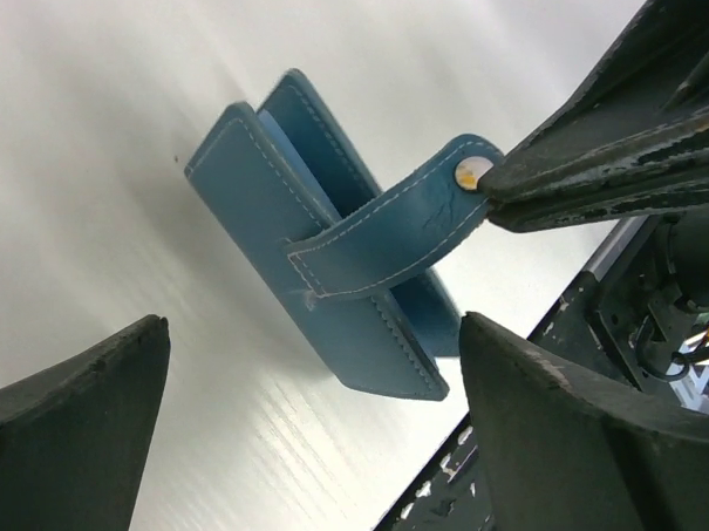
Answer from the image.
how far from the strap are the gripper tips right now
4.8 cm
State the lateral offset of the card holder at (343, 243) with respect to the gripper tips.
0.8 cm right
